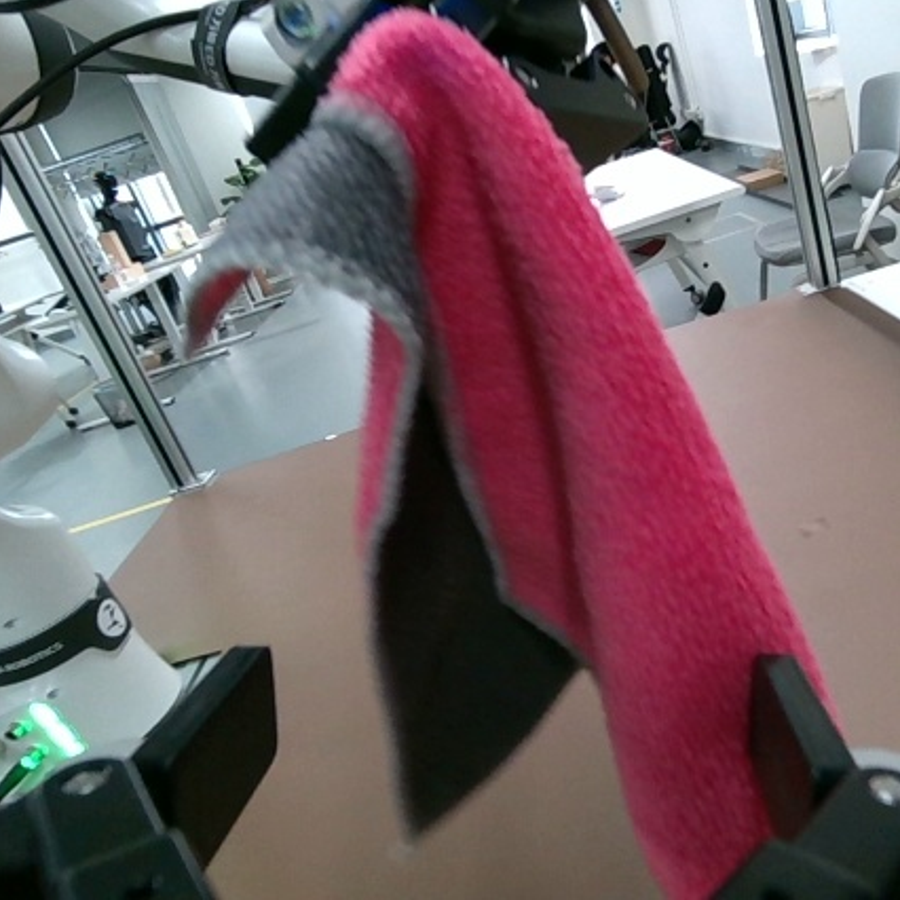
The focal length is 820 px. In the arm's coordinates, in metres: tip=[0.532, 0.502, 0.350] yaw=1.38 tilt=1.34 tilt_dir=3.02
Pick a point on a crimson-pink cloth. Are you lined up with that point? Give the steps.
Crimson-pink cloth: at (588, 457)
Where the gripper would land if lowered vertically: (517, 693)
Error right in the image ≈ 0.028 m
Error up in the image ≈ 0.009 m
Image right, in the arm's axes = (cos(yaw), sin(yaw)) = (cos(1.38), sin(1.38)) = (0.190, 0.982)
Image up, in the arm's axes = (-sin(yaw), cos(yaw)) = (-0.982, 0.190)
Move = error right * image right + error up * image up = 0.028 * (0.190, 0.982) + 0.009 * (-0.982, 0.190) = (-0.004, 0.029) m
Target = tip + move = (0.532, 0.502) + (-0.004, 0.029) = (0.528, 0.531) m
Length of the move = sqrt((-0.004)^2 + 0.029^2) = 0.029 m
Lined up (within 0.02 m)? 0.029 >= 0.02, so no
